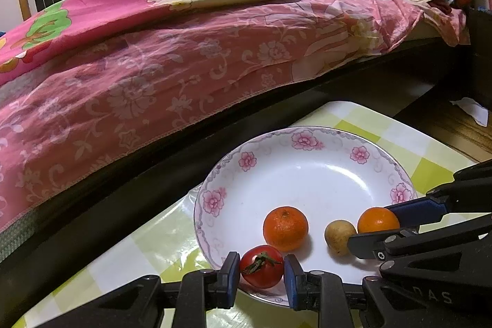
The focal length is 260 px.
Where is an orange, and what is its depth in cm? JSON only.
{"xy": [286, 225], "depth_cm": 18.9}
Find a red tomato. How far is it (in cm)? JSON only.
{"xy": [261, 265], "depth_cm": 14.2}
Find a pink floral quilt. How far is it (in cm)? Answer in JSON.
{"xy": [64, 114], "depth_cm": 16.7}
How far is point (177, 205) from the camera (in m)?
0.247
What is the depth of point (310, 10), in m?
0.281
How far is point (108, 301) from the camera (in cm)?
7.3
